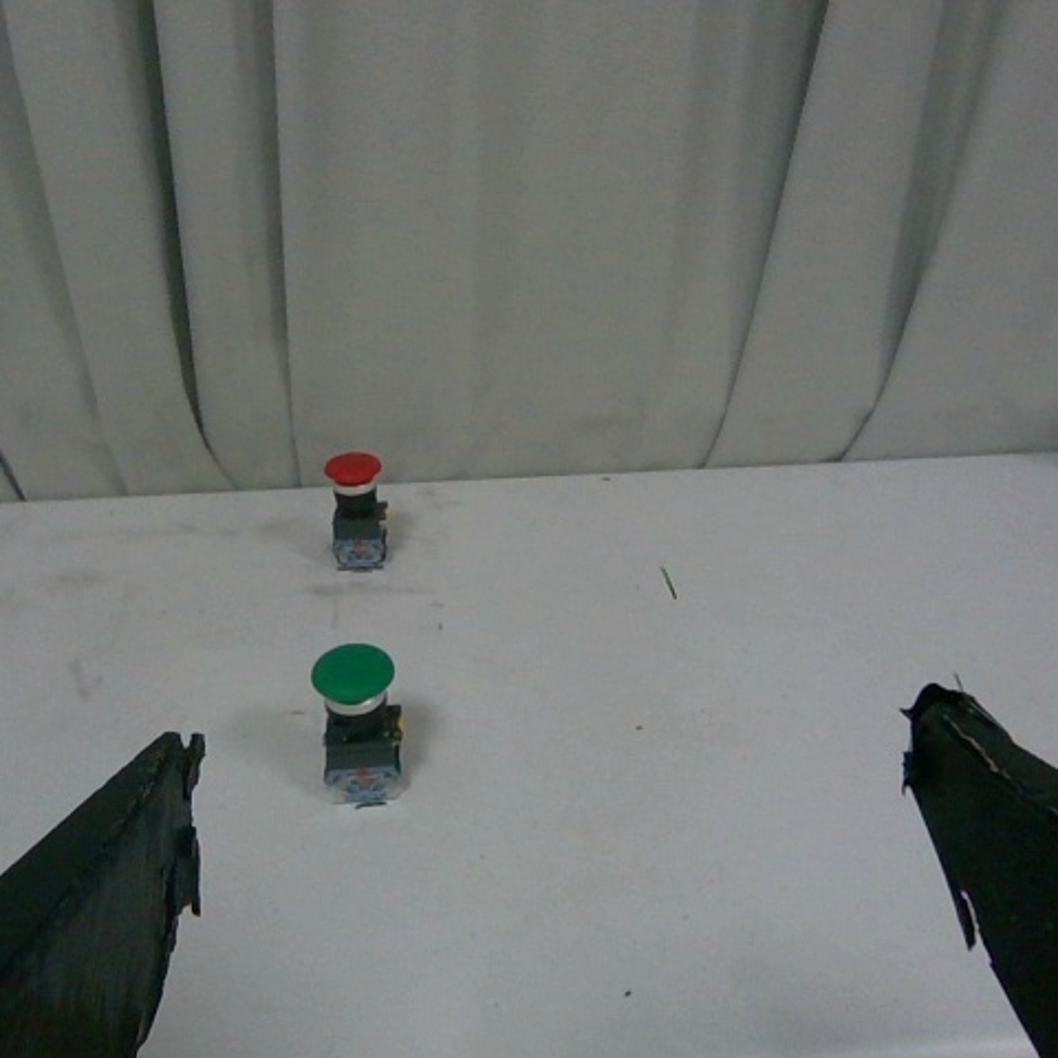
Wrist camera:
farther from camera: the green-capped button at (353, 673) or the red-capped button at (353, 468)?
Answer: The red-capped button
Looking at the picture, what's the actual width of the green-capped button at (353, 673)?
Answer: 3.8 cm
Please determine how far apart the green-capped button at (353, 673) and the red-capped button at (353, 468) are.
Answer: 21.4 cm
